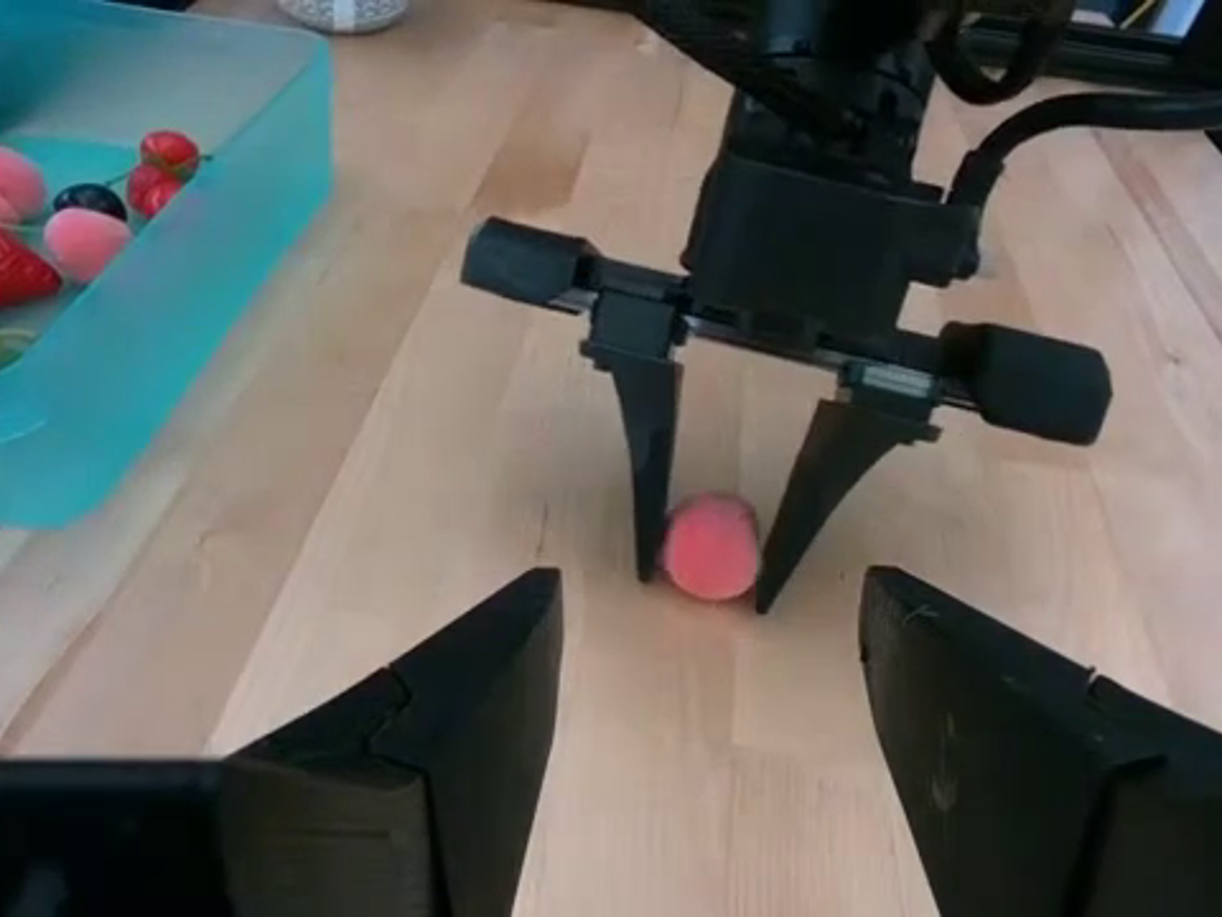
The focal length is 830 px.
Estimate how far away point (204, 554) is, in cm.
25.7
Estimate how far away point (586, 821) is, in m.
0.214
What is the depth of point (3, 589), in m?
0.241
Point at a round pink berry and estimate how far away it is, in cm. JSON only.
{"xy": [709, 551], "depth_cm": 25.6}
